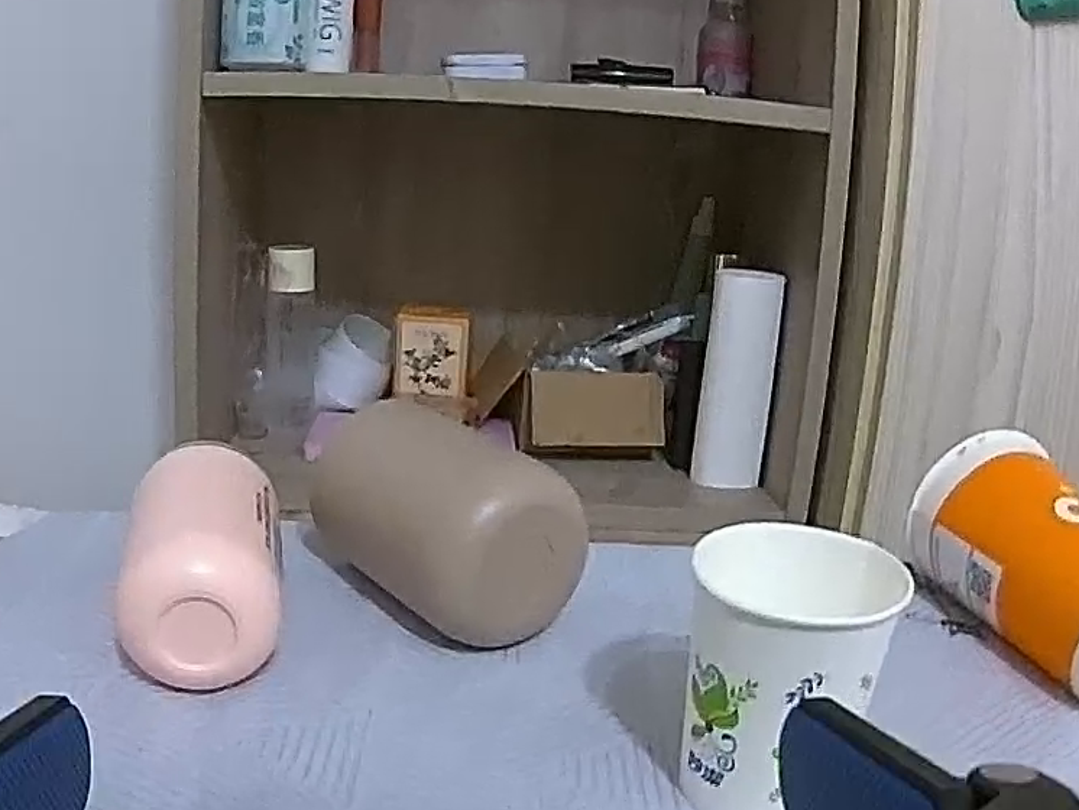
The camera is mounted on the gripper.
How long do you think the taupe cup seen at 453,525 is in centimeters? Round it.
=> 12
I'm about to grab the taupe cup seen at 453,525. How wide is it in centimeters? Round it.
=> 8
For a two-finger grasp, how wide is the pink cup seen at 200,567 in centimeters? Round it.
=> 6
Tell me the distance from the viewpoint to the pale lilac patterned cloth seen at 411,806. [centimeters] Round it.
=> 31
